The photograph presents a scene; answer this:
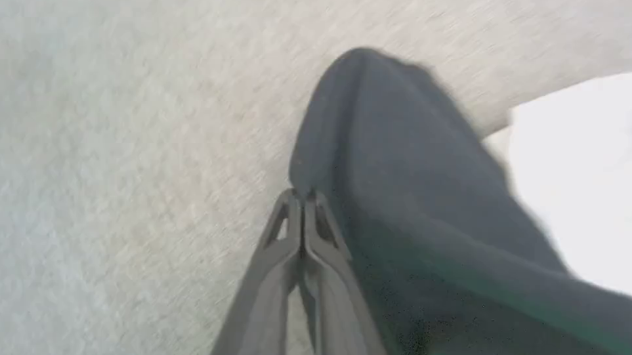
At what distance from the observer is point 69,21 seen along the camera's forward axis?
0.173 meters

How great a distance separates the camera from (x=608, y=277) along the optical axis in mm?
128

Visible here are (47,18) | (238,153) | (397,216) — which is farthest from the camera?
(47,18)

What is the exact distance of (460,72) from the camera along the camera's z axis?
6.58 inches

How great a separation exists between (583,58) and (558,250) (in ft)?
0.371

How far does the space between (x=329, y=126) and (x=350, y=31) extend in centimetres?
6.7

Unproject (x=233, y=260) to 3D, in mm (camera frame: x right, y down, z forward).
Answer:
(-36, 36, 139)

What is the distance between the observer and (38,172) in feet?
0.492

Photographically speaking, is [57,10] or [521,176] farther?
[57,10]

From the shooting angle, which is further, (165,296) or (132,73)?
(132,73)

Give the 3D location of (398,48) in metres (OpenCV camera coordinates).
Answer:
(0.042, -0.067, 0.170)

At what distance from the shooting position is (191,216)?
0.473 feet

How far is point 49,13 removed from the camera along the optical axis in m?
0.175

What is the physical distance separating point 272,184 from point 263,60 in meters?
0.067

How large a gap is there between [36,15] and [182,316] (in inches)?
7.88

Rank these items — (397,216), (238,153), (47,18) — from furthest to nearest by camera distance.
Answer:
(47,18)
(238,153)
(397,216)

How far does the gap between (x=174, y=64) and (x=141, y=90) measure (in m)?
0.022

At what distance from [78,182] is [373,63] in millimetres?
153

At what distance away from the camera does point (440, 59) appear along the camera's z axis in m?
0.169

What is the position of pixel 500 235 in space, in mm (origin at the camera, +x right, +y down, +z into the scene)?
(67, 21, 124)

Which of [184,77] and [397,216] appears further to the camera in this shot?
[184,77]

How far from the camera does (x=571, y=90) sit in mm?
149

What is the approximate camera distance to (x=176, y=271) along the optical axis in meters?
0.137
